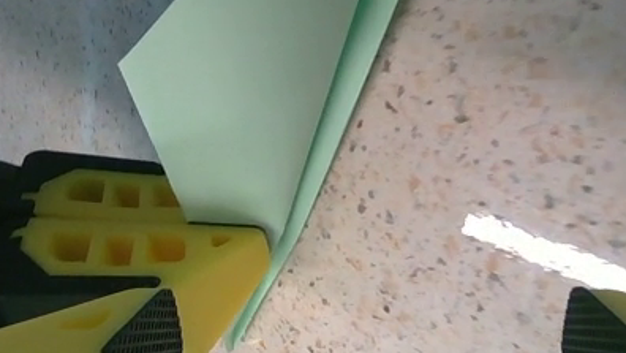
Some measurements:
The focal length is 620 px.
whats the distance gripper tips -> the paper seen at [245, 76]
approximately 63 millimeters
